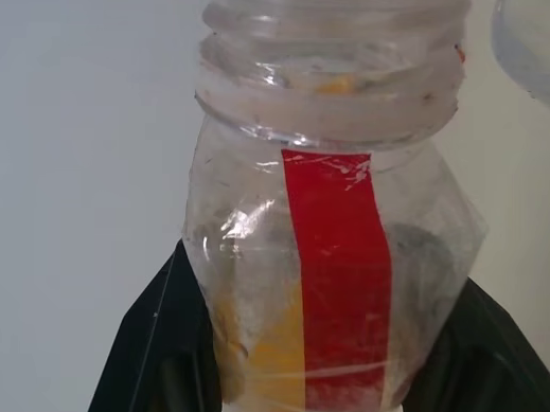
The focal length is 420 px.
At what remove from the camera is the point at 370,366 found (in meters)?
0.065

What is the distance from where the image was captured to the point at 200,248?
67mm

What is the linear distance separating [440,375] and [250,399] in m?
0.031

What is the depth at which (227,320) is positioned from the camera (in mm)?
64

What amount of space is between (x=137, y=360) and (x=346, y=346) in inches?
1.18

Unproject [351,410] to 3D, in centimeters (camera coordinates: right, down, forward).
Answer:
(1.2, 3.3, 6.8)

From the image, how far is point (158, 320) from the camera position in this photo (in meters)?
0.063

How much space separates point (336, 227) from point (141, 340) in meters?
0.033

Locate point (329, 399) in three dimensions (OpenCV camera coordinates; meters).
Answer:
(0.008, 0.030, 0.066)

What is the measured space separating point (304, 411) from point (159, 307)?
0.028m

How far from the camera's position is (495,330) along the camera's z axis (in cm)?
6.6

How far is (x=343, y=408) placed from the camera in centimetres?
6.7

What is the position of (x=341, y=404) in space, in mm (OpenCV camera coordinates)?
(10, 31, 67)

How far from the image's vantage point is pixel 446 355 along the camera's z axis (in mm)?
66

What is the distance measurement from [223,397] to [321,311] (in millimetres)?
25

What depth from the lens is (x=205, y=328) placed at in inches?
2.51

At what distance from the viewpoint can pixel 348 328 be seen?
6.2 centimetres
